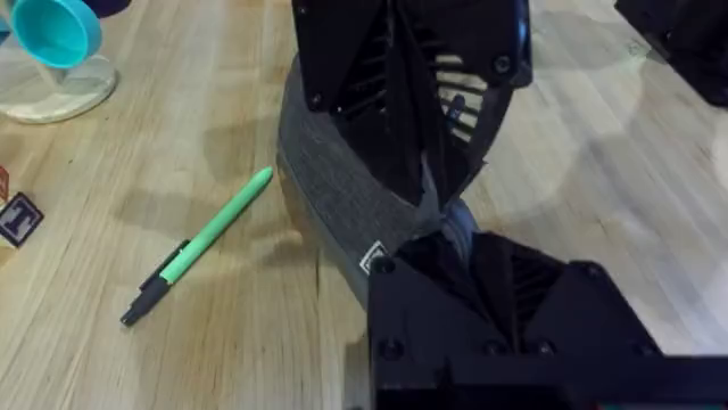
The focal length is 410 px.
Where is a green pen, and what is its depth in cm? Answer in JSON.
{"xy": [190, 249], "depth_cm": 27.5}
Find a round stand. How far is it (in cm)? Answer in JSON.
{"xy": [36, 103], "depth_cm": 36.3}
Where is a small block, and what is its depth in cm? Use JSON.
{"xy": [21, 216], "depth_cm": 28.1}
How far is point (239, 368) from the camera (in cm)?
23.8
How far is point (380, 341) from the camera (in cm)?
12.7
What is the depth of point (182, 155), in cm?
34.0
